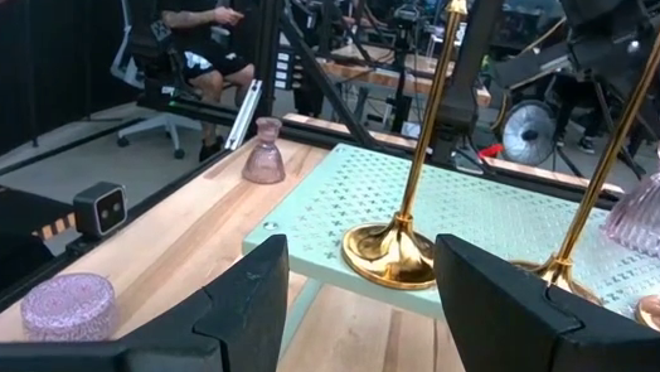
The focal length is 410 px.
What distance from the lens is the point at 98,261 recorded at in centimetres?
41.7

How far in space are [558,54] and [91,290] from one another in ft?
1.359

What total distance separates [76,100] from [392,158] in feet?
10.509

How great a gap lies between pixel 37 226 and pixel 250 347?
2.193 m

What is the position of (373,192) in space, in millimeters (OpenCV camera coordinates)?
(37, 5, 348)

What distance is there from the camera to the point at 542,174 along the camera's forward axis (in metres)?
0.825

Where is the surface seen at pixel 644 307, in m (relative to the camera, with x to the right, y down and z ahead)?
(0.194, 0.074, 0.249)

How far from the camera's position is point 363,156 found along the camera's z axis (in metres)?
0.419

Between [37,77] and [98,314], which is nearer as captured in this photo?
[98,314]

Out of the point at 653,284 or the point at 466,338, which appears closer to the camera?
the point at 466,338

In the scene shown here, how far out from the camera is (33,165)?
2373 millimetres

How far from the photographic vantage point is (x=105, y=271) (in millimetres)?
405

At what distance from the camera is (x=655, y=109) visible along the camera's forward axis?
0.955ft

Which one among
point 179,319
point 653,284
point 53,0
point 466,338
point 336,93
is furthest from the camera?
point 53,0

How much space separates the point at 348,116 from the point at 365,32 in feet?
4.967

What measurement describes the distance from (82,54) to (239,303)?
3.463m

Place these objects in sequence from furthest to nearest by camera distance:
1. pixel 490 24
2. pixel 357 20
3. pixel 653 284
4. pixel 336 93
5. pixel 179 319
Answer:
pixel 357 20 > pixel 336 93 > pixel 490 24 > pixel 653 284 > pixel 179 319

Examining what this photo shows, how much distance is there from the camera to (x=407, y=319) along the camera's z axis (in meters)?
0.413

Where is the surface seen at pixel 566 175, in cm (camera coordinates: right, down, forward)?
(50.0, -2.1, 86.2)

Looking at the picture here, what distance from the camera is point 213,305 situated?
6.7 cm

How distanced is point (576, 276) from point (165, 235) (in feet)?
1.354

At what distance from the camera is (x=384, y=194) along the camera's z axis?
34.6 centimetres
